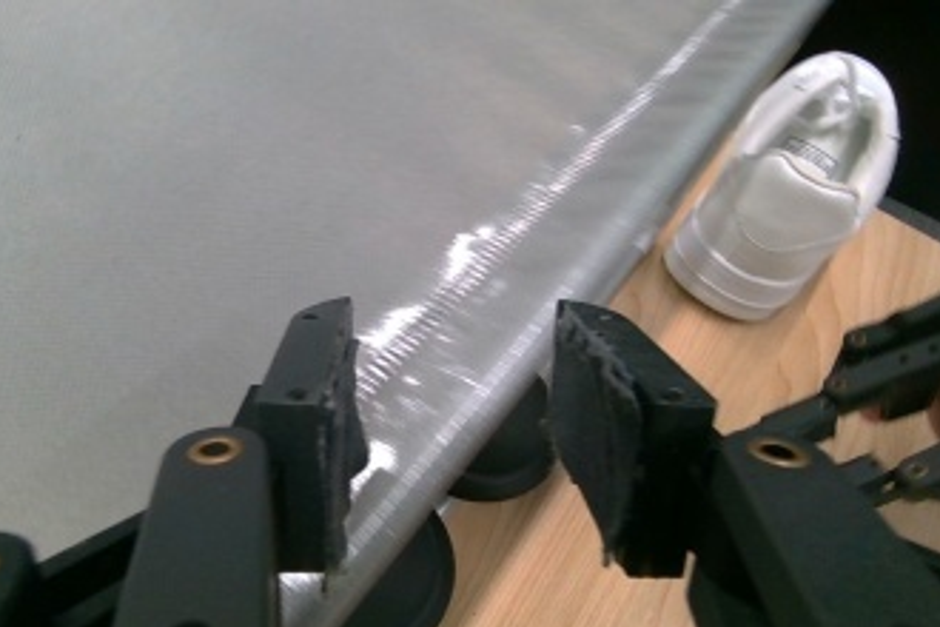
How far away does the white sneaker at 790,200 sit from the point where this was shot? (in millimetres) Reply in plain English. The distance between the lens and the white sneaker at 790,200 is 330 mm.
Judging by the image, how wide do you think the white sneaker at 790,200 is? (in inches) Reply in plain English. The breadth of the white sneaker at 790,200 is about 3.1 in.
